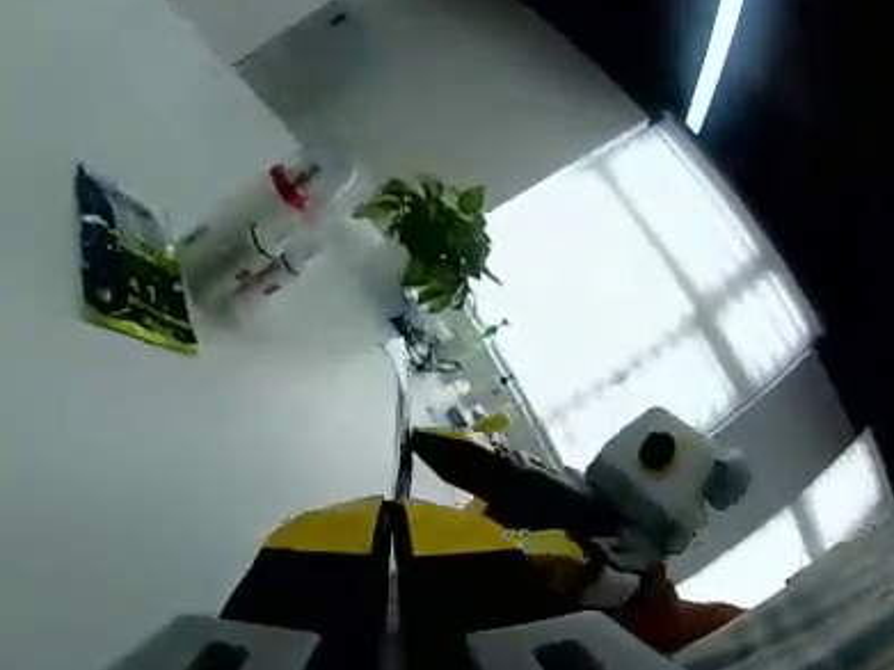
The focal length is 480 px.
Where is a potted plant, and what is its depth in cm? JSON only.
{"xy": [433, 232], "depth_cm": 120.5}
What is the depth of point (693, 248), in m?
2.418
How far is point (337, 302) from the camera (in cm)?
85.8
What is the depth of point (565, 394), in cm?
243.0
